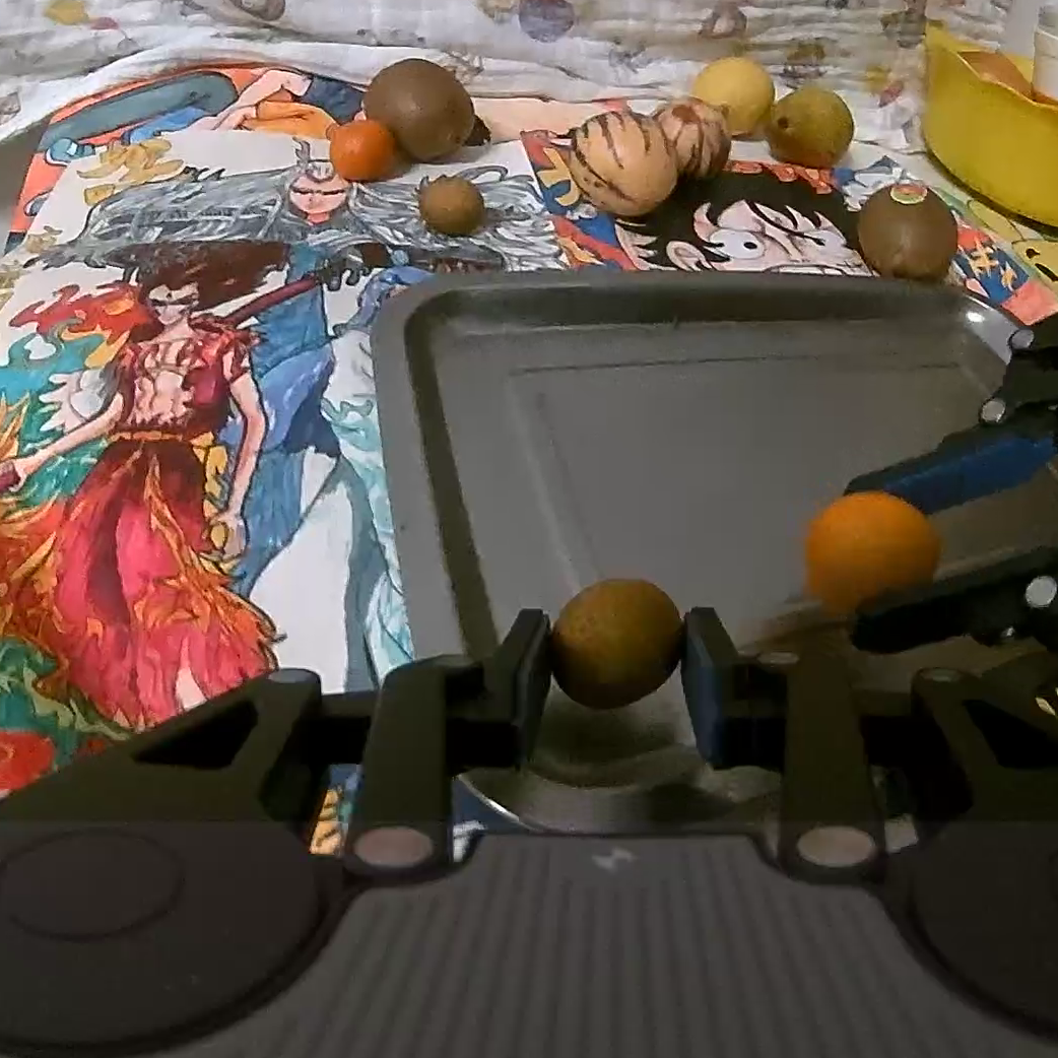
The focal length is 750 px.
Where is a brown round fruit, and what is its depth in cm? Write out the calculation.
Pixel: (616, 637)
Opposite edges: (615, 580), (615, 707)
Apparent size = 707 − 580 = 127 px
Physical size ≈ 2.7 cm
Distance = focal length × physical size ÷ apparent size = 750 × 2.7 ÷ 127 = 15.9 cm
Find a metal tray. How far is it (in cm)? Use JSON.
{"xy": [577, 431], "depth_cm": 24.5}
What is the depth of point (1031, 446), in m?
0.17
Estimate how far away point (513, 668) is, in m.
0.12
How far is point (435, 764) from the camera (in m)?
0.08
